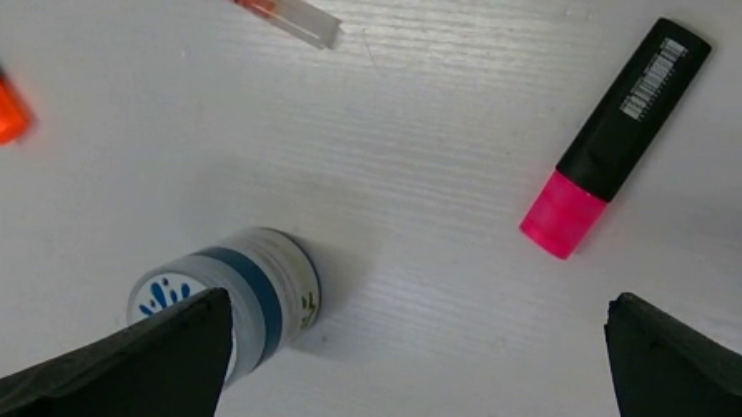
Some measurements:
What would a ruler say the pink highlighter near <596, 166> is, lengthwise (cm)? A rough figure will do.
approx. 10 centimeters
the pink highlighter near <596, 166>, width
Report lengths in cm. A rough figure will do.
approx. 3 centimeters
